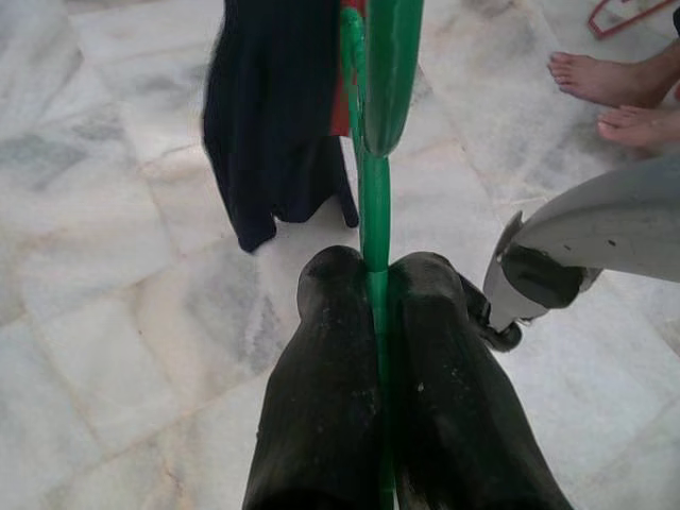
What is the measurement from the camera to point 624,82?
2.815 ft

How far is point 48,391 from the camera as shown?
2.287 ft

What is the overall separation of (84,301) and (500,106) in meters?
0.88

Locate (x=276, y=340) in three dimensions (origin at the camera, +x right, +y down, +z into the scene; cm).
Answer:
(-11.2, 14.6, 75.6)

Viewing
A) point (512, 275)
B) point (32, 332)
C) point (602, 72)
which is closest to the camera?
point (512, 275)

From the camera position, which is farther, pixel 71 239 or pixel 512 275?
pixel 71 239

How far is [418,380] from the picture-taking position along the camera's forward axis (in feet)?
0.21

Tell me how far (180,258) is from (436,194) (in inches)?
19.32

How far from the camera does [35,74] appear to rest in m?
0.80

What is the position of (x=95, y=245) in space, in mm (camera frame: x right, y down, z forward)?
(-431, -21, 746)

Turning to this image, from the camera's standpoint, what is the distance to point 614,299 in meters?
0.80

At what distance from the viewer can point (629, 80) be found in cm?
85.3

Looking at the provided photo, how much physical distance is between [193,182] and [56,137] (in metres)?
0.27

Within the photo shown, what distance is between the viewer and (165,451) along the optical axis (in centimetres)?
70.0

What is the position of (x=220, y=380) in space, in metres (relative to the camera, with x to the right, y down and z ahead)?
(-0.208, 0.214, 0.739)

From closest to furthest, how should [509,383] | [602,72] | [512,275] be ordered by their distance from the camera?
1. [509,383]
2. [512,275]
3. [602,72]

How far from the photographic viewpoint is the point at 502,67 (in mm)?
901

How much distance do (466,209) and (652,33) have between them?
63.1 centimetres

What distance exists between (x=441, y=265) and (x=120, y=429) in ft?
2.51

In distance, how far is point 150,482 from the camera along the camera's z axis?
0.69 m

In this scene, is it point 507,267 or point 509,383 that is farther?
point 507,267

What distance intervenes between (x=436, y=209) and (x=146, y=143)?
0.56 metres

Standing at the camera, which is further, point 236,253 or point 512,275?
point 236,253
